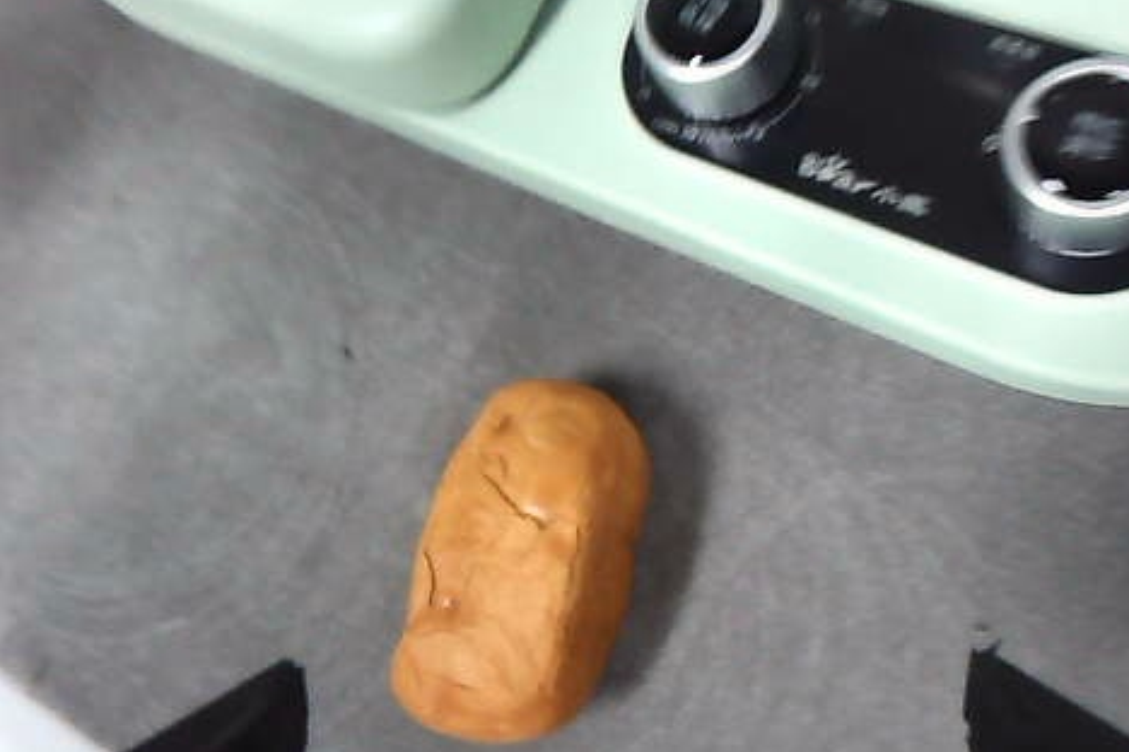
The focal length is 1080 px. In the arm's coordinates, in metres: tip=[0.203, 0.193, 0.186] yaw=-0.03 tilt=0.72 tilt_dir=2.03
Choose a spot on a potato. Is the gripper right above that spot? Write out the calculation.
Potato: at (527, 570)
Spot straight below the gripper: (881, 705)
Error right in the image: about -0.073 m
Error up in the image: about 0.030 m
Image right, in the arm's axes = (cos(yaw), sin(yaw)) = (cos(-0.03), sin(-0.03)) = (1.000, -0.030)
Image up, in the arm's axes = (-sin(yaw), cos(yaw)) = (0.030, 1.000)
Move = error right * image right + error up * image up = -0.073 * (1.000, -0.030) + 0.030 * (0.030, 1.000) = (-0.072, 0.032) m
New position = tip + move = (0.203, 0.193) + (-0.072, 0.032) = (0.131, 0.225) m
Length of the move = sqrt((-0.072)^2 + 0.032^2) = 0.079 m
Lined up (within 0.02 m)? 0.079 >= 0.02, so no
